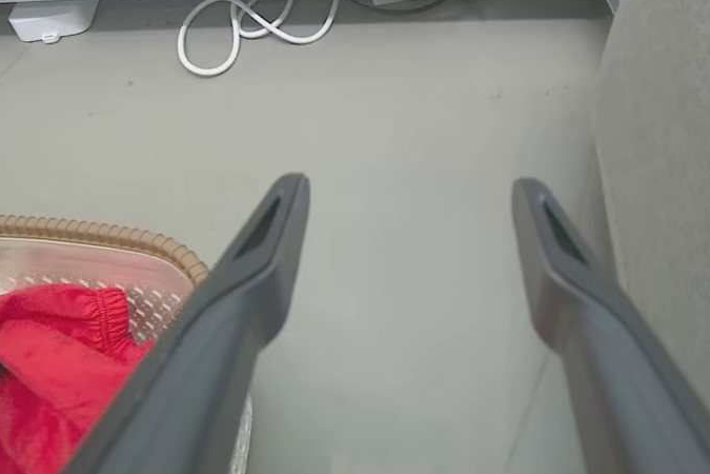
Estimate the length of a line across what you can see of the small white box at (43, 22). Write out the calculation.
Physical size: about 9.9 cm
Opposite edges: (11, 24), (93, 20)
Size in the image = sqrt((93 - 11)^2 + (24 - 20)^2) = 82 px
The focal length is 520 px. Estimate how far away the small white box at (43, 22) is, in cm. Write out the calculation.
Distance from the camera = focal length * physical size / size in the image = 520 * 9.9 / 82 = 62.8 cm
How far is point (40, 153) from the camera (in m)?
0.533
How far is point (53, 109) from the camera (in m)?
0.577
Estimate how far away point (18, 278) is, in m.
0.318
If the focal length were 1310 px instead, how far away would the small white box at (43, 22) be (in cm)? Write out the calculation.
Distance from the camera = focal length * physical size / size in the image = 1310 * 9.9 / 82 = 158.2 cm
